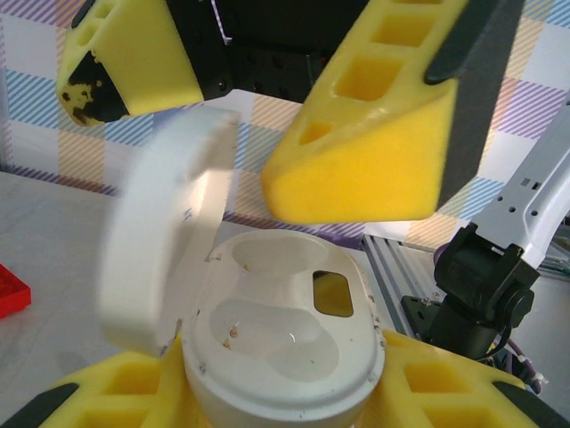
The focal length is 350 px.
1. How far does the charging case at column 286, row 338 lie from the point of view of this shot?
The charging case at column 286, row 338 sits about 7 cm away.
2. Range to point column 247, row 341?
Roughly 7 cm.
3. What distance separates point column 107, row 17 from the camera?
The depth is 12 cm.
